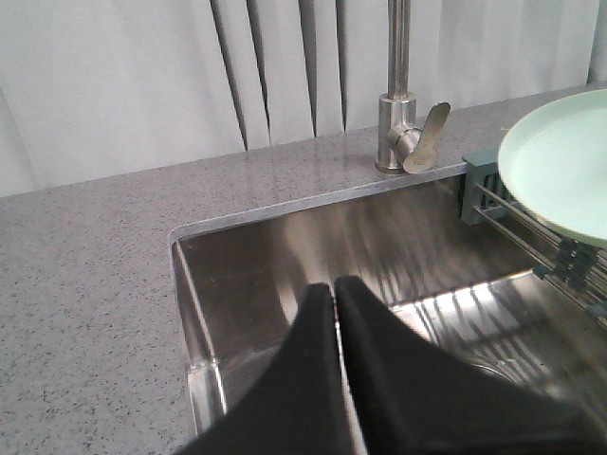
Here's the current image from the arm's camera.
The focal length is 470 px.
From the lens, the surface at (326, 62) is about 25.6 in away.
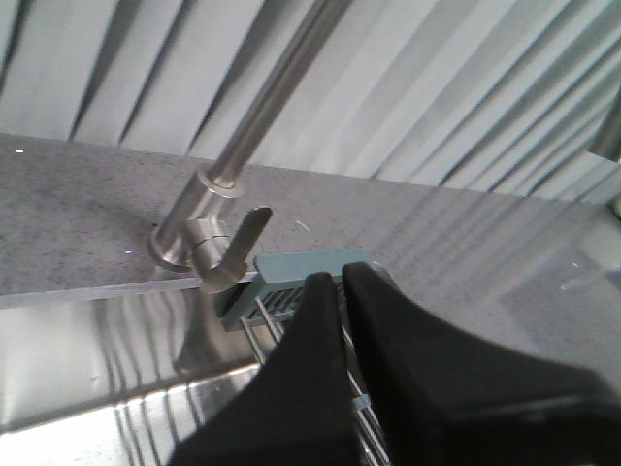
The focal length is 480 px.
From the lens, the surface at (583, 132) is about 40.2 in away.
